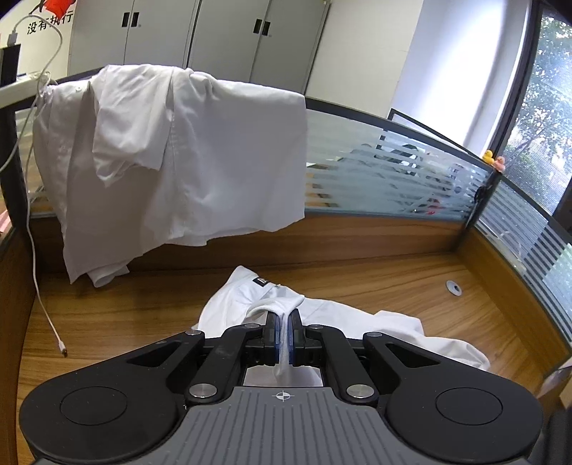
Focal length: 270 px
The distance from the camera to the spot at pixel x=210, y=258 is 49.9 cm.
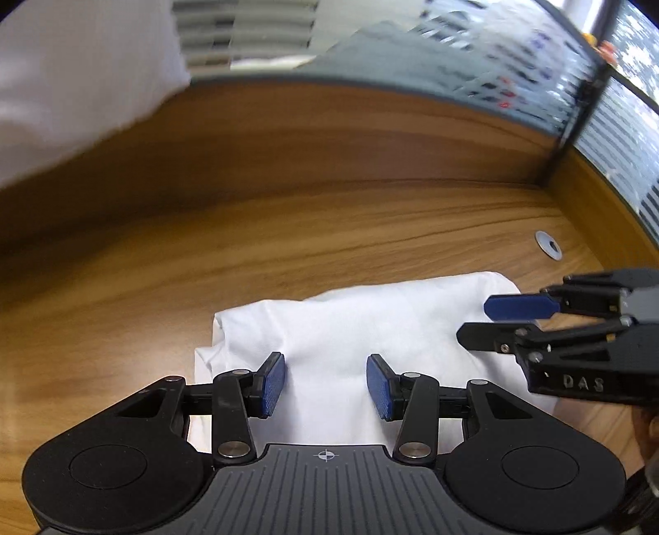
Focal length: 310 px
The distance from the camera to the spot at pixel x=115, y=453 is 5.2 cm.
